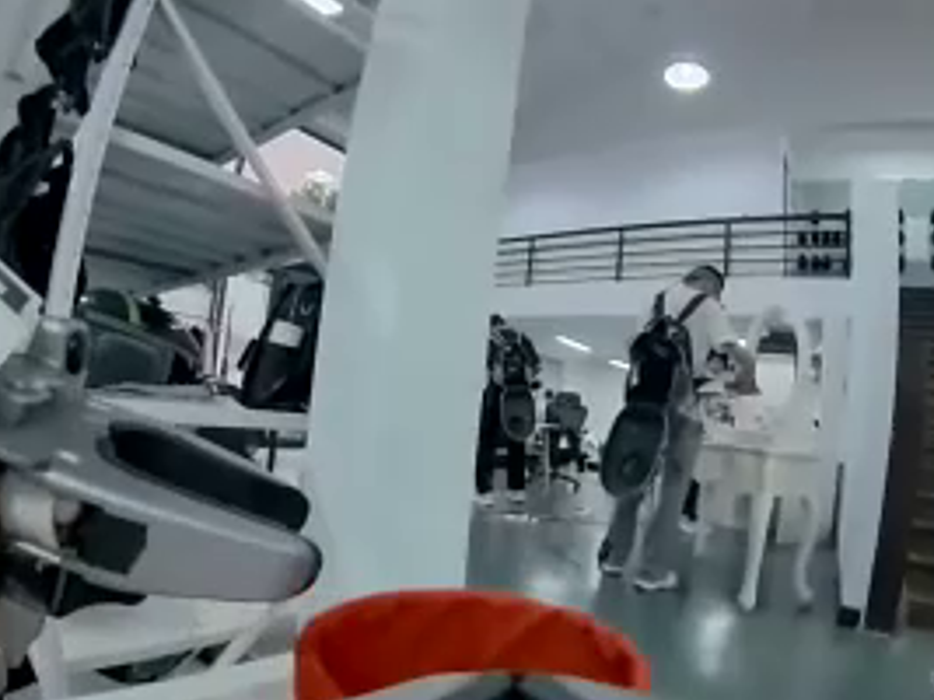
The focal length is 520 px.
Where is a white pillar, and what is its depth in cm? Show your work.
Position in the image: (442, 306)
Opposite edges: (341, 197), (501, 216)
Apparent span = sqrt((501 - 341)**2 + (216 - 197)**2) = 161 px
Actual span ~ 31.0 cm
Distance from the camera = focal length * actual span / apparent span = 520 * 31.0 / 161 = 100.1 cm
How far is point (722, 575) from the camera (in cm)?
288.3
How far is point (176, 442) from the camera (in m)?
0.21
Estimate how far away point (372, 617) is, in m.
0.31
